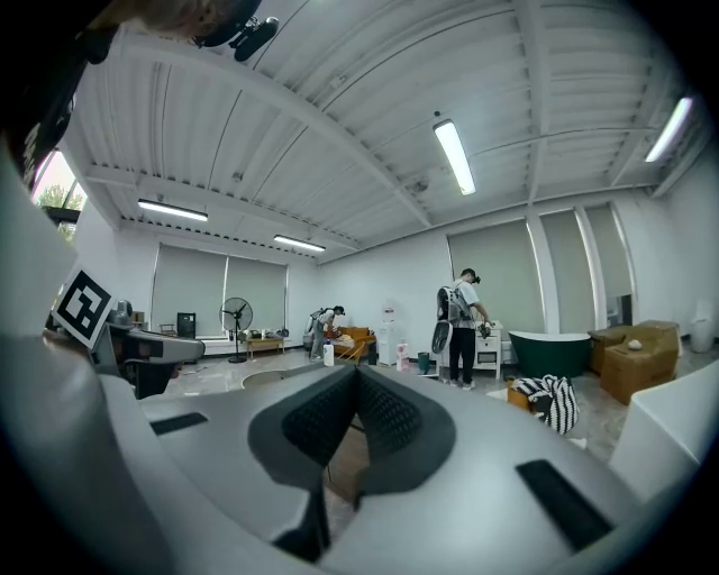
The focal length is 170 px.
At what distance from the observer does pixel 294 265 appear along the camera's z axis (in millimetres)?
4911

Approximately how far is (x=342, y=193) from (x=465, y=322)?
248.7 centimetres

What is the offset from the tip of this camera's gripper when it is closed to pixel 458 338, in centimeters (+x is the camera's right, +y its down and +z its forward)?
(128.3, 65.8, 185.9)

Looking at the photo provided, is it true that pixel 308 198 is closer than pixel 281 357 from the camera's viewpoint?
Yes

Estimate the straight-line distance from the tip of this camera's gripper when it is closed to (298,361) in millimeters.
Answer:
3925

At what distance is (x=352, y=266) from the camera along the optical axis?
178.96 inches

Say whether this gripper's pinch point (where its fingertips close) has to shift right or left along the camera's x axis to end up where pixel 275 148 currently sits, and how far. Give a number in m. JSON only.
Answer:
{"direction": "left", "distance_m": 0.914}

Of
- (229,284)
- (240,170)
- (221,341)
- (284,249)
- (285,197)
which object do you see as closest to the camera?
(240,170)

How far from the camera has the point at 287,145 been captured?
4.642 feet

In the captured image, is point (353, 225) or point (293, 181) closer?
point (293, 181)

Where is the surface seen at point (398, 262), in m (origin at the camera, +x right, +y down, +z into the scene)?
(0.832, -0.481, 3.677)

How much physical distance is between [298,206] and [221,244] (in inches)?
99.26

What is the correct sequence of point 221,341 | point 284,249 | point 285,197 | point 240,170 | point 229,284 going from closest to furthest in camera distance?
1. point 240,170
2. point 285,197
3. point 221,341
4. point 229,284
5. point 284,249

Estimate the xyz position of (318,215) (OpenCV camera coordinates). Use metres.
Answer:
(-0.765, -1.252, 2.903)

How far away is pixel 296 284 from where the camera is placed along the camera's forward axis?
4.87 m

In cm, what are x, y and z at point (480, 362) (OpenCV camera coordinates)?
(176.5, 115.7, 206.6)

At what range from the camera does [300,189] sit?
7.120 feet

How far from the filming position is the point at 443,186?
7.129 ft

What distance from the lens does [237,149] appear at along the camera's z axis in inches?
51.97

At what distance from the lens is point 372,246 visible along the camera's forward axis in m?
3.95

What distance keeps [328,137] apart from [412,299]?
3011 mm

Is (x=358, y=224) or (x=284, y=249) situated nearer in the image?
(x=358, y=224)

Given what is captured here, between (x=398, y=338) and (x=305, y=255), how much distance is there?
12.265 ft

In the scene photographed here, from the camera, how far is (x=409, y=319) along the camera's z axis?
10.988 feet

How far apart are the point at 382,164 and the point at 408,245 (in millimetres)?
2030

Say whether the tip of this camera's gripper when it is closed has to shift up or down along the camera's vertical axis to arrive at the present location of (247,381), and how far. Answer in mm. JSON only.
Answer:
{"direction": "down", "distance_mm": 922}

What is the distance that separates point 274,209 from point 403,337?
345.7 centimetres
